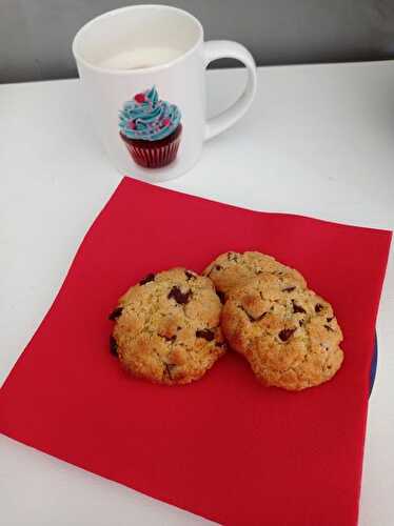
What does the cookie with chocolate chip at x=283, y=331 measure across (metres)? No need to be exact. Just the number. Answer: 0.07
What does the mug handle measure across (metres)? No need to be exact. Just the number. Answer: 0.04
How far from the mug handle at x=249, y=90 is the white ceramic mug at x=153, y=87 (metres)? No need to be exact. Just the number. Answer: 0.09
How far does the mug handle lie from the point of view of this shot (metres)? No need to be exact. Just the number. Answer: 0.53
